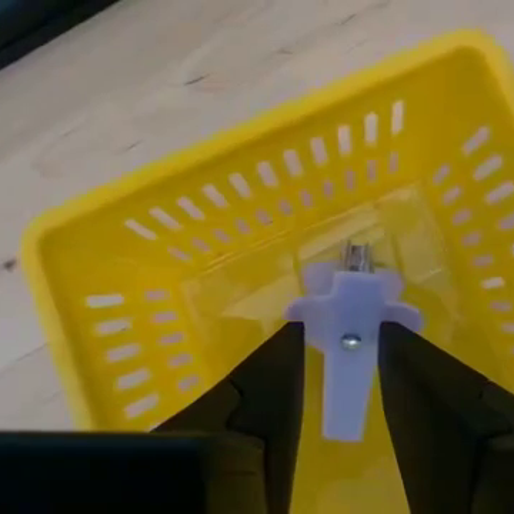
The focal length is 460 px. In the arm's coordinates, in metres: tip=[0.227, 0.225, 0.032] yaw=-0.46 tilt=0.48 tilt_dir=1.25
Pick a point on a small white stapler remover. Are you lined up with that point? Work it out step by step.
Small white stapler remover: pixel (347, 343)
Spot straight below the gripper: (339, 341)
Gap right in the image ≈ 0.002 m
Gap up in the image ≈ 0.000 m
Image right, in the arm's axes = (cos(yaw), sin(yaw)) = (cos(-0.46), sin(-0.46)) = (0.896, -0.444)
Image up, in the arm's axes = (-sin(yaw), cos(yaw)) = (0.444, 0.896)
Move = gap right · image right + gap up · image up = 0.002 · (0.896, -0.444) + 0.000 · (0.444, 0.896) = (0.002, -0.001) m
New position = tip + move = (0.227, 0.225) + (0.002, -0.001) = (0.229, 0.224) m
Distance to move = √(0.002² + (-0.001)²) = 0.002 m
Lined up (within 0.02 m)? 0.002 < 0.02, so yes
